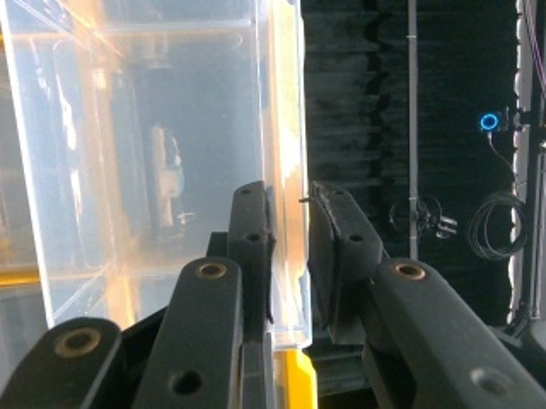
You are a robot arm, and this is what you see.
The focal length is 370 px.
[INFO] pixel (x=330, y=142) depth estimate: 6.6 feet.
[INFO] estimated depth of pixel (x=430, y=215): 6.7 feet.
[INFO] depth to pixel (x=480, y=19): 7.1 feet.
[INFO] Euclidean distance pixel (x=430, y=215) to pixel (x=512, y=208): 2.3 feet.
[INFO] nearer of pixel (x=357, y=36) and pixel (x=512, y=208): Pixel (x=512, y=208).
